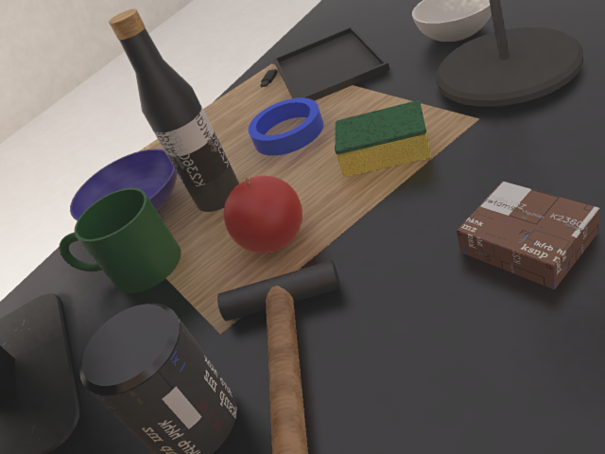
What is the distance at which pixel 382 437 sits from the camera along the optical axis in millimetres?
378

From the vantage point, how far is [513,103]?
0.610 meters

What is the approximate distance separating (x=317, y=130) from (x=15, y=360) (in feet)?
1.410

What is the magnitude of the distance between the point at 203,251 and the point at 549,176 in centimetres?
36.1

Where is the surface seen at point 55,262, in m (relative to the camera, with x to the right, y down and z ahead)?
(-0.309, 0.044, 0.677)

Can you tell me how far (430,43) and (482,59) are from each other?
136mm

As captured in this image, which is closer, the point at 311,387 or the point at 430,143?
the point at 311,387

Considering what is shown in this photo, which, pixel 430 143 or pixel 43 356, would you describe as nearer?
pixel 43 356

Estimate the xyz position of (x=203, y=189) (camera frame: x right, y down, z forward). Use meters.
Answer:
(-0.114, -0.043, 0.628)

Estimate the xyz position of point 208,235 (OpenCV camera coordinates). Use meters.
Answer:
(-0.107, 0.009, 0.617)

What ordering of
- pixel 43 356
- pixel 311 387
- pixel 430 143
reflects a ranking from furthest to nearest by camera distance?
1. pixel 430 143
2. pixel 43 356
3. pixel 311 387

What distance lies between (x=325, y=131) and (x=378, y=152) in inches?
5.19

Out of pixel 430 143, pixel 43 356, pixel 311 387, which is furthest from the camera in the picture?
pixel 430 143

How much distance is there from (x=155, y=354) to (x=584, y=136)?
456 mm

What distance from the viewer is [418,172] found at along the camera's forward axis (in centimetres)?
58.2

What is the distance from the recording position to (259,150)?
712 millimetres

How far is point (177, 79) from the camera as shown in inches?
22.23

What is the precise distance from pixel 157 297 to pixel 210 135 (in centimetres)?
18.6

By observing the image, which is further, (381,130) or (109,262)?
(381,130)

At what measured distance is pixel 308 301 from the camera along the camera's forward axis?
495 millimetres

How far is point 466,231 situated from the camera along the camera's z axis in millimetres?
458

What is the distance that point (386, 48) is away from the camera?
0.827 metres

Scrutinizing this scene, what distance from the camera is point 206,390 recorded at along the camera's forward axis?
0.387 meters
